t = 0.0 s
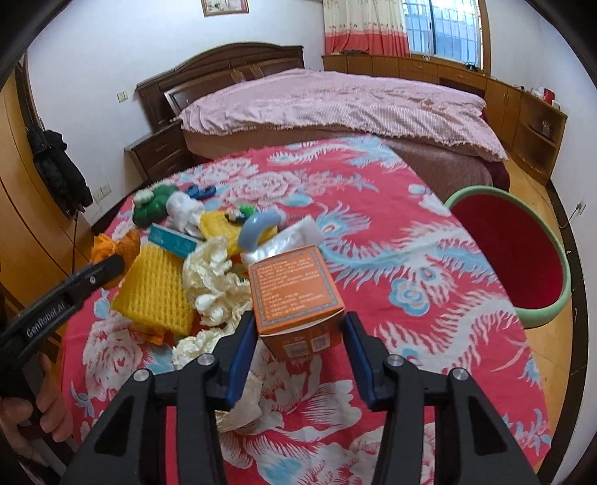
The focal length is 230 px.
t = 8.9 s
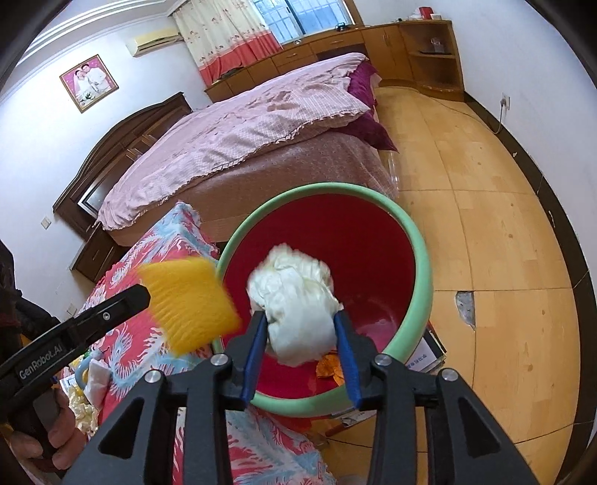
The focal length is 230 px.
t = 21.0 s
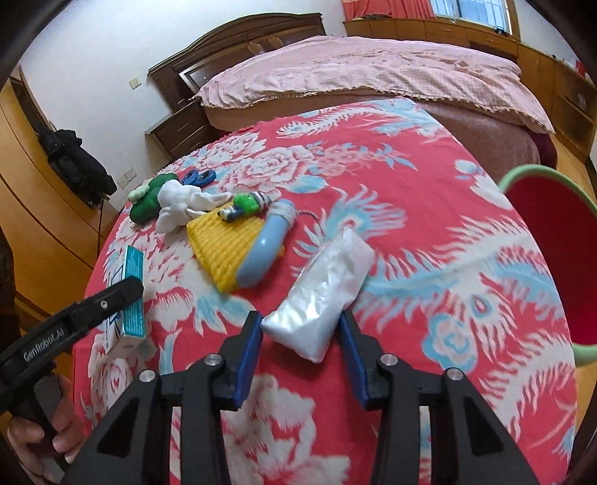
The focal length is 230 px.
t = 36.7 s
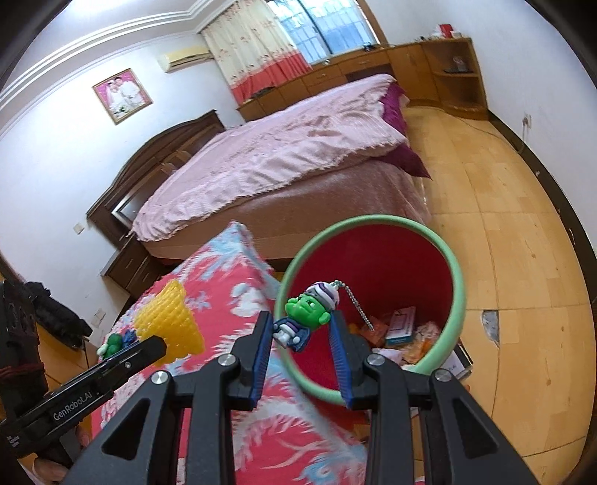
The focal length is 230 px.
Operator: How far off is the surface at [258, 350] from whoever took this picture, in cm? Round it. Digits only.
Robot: 9
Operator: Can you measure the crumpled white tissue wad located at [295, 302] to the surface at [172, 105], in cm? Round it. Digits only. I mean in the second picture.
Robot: 314
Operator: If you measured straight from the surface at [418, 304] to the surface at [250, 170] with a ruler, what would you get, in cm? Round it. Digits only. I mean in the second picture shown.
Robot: 62
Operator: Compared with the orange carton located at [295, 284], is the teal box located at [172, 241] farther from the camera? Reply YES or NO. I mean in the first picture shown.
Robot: YES
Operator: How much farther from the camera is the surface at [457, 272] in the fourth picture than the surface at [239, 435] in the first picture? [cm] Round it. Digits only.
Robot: 7
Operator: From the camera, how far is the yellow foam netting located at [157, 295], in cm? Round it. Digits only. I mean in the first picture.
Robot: 17
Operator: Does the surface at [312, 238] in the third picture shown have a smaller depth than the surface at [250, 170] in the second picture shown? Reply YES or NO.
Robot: YES
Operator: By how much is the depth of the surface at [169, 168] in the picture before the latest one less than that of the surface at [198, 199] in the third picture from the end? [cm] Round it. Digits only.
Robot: 39
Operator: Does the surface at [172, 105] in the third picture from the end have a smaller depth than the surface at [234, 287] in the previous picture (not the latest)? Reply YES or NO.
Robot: NO
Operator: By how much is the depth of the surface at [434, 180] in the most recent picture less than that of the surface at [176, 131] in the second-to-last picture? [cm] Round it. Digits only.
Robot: 21
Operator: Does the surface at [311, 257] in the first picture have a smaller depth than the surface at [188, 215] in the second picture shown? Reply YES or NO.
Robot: YES
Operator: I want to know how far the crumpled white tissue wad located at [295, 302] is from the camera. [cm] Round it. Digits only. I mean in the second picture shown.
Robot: 11
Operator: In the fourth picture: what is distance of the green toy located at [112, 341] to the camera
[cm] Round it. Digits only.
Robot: 38
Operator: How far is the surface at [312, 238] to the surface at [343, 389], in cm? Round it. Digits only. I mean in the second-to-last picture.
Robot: 11
